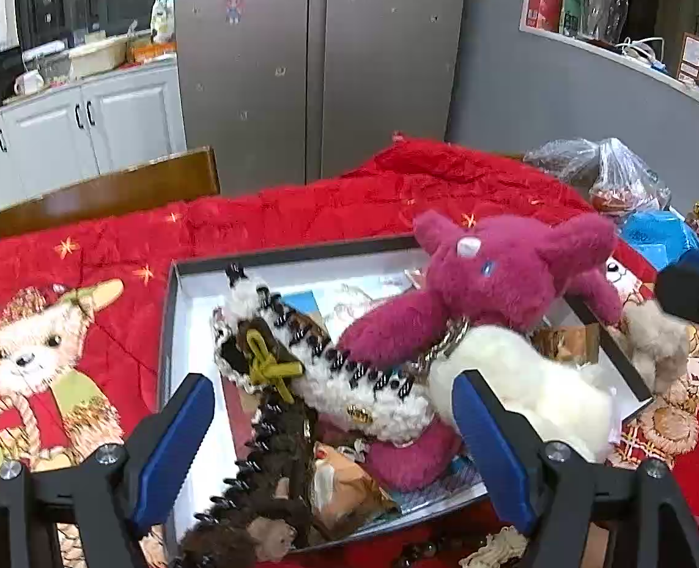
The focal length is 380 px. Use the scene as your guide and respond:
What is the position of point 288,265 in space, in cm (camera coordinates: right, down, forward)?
(-4.8, -1.5, 29.6)

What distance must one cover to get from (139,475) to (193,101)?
1161mm

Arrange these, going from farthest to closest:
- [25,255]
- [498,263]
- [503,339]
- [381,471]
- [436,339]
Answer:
[25,255], [436,339], [498,263], [381,471], [503,339]

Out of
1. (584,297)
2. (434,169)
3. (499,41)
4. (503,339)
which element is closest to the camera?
(503,339)

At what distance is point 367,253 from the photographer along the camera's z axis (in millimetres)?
312

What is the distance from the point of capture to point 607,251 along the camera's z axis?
0.601 feet

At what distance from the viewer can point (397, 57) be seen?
3.407ft

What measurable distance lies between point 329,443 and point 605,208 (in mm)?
511

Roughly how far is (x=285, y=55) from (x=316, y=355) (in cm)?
106.1

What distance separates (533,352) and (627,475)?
104 mm

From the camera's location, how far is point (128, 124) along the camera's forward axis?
1267mm

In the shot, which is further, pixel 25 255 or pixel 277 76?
pixel 277 76

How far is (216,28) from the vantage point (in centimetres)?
83.8

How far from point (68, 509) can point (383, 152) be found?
1.617 ft

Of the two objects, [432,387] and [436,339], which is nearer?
[432,387]

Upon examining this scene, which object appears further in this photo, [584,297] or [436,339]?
[584,297]

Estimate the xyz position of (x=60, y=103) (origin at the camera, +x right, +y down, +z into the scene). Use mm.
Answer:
(-1197, -748, 1083)

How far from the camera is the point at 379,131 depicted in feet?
3.943

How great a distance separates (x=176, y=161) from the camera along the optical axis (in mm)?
477

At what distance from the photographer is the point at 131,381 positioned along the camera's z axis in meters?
0.229

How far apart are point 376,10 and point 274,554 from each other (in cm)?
123.3

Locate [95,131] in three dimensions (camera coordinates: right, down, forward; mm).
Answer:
(-1065, -642, 1224)

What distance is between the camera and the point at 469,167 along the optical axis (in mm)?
468
